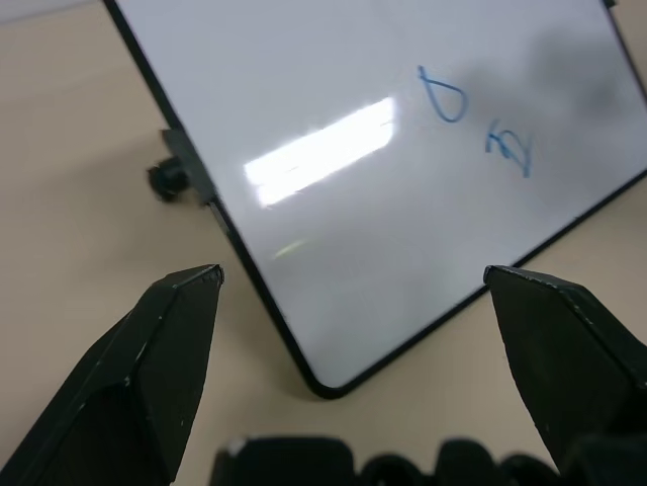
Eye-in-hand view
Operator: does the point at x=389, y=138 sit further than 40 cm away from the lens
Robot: no
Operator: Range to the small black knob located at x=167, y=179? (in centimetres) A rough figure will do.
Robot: Around 16 cm.
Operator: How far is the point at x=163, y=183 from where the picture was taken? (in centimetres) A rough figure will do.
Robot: Around 16 cm.
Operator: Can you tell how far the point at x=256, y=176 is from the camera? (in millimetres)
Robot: Its depth is about 168 mm.
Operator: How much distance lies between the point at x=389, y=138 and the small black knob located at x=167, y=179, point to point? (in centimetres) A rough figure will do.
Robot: Approximately 10 cm.
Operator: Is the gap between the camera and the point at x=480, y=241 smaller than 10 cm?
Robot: no
